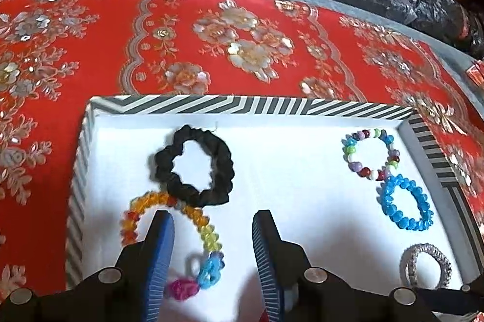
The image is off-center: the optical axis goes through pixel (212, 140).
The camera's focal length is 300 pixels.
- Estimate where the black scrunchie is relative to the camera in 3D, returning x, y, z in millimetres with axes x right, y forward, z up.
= (0, 209, -38)
